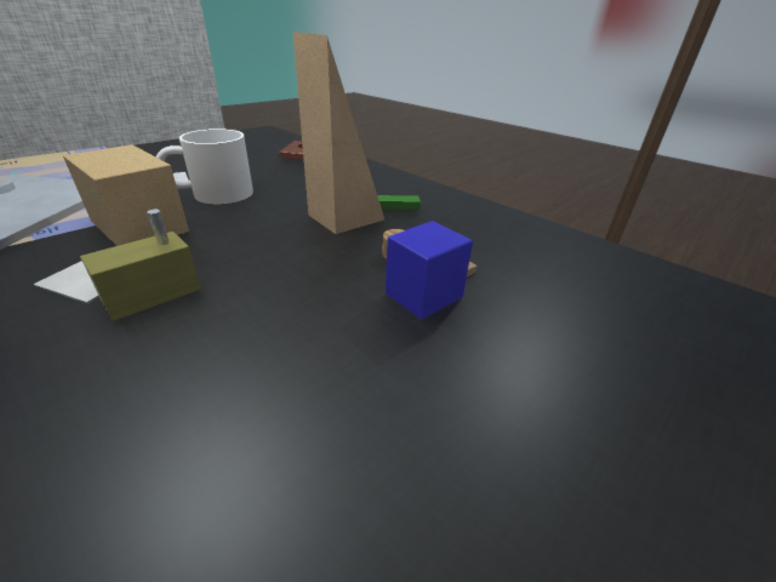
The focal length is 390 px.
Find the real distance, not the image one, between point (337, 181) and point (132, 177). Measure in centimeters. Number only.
20.8
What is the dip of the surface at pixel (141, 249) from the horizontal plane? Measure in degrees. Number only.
0
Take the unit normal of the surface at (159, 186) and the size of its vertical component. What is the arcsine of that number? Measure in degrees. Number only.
0
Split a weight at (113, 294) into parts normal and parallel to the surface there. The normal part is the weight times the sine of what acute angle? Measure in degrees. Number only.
0
